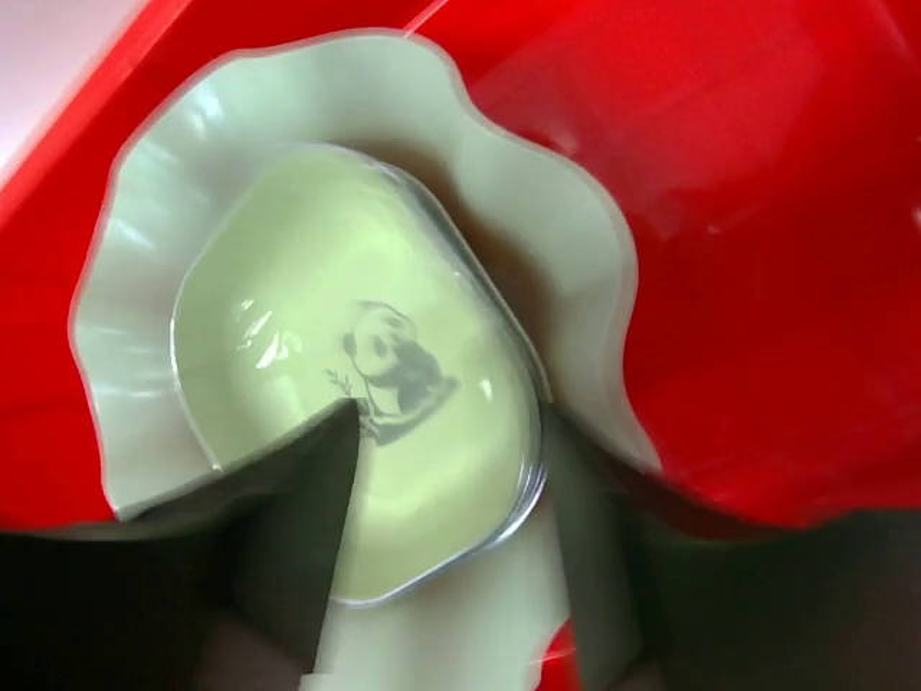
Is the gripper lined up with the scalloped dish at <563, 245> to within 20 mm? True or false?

false

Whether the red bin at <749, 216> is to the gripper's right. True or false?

true

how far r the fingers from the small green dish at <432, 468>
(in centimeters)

4.9 cm

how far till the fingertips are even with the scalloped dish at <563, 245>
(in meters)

0.034 m

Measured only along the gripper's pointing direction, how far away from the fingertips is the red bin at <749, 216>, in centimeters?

6.7 cm

